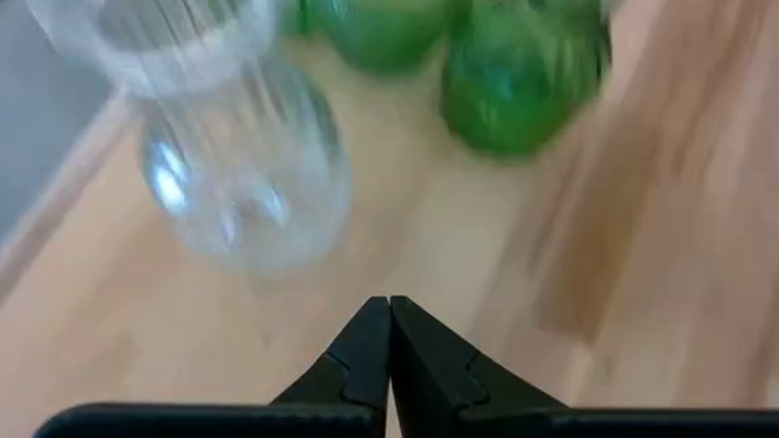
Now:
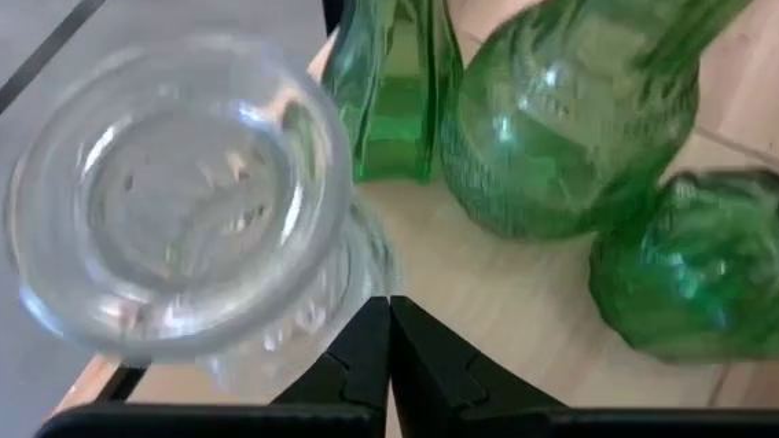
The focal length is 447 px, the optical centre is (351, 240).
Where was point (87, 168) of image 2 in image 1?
out of view
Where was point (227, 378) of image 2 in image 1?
[151, 191]
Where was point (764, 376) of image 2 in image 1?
[597, 191]
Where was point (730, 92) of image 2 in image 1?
out of view
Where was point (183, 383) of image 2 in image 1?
[113, 200]
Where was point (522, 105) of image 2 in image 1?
out of view
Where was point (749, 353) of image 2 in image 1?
[553, 123]
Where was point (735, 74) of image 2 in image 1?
out of view
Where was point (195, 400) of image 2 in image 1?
[124, 212]
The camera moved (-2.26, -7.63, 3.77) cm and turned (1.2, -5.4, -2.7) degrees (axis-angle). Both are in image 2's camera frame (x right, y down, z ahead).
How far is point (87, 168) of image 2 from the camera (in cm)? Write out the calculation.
In image 1: out of view, so can't triangulate
Depth by eye ≈ 12.3 cm
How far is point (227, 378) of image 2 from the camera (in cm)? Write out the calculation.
In image 1: (151, 191)
Lens distortion: small
Without the rotation = (151, 191) rotated by (-1.2, 5.4, 2.7) degrees = (202, 194)
Disparity in y = 194 - 378 = -184 px
Pixels from centre = 194 - 240 = -46 px
Depth = (focal length × move down - pixels from centre × move ahead) / disparity = (447 × (-7.63) - (-46) × 3.77) / (-184) = (-3410.61 - (-173.42)) / (-184) = -3237.19 / (-184) = 17.6 cm
